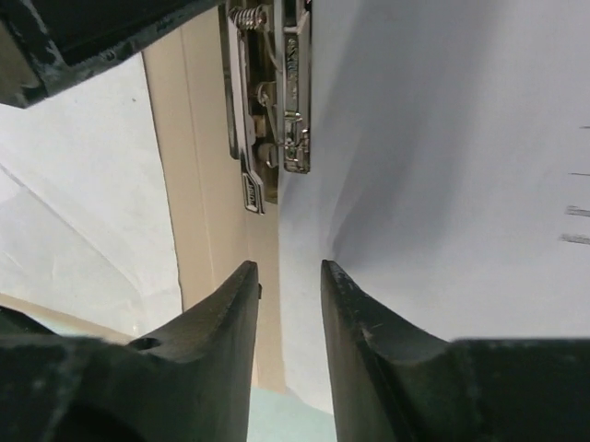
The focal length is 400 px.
1. In this photo, does the spot at pixel (182, 65) lie less than 3.5 inches from the point the shot was taken from? Answer in JSON.
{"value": false}
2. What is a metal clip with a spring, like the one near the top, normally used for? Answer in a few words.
Holding papers together
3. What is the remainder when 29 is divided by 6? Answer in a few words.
The remainder is 5
4. From this vantage point, how far off is the spot at pixel (579, 326) in inches? Answer in JSON.
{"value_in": 5.1}
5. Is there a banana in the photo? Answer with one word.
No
6. Let me know the depth of the spot at pixel (208, 326). Answer in inches. Answer in JSON.
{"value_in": 3.3}
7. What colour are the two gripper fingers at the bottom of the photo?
The gripper fingers are black.
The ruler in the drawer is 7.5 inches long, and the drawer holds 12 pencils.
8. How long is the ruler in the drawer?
The ruler is 7.5 inches long.
9. Tell me if the metal spine clip at (265, 121) is farther away than the spot at pixel (414, 347). Answer in JSON.
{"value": true}
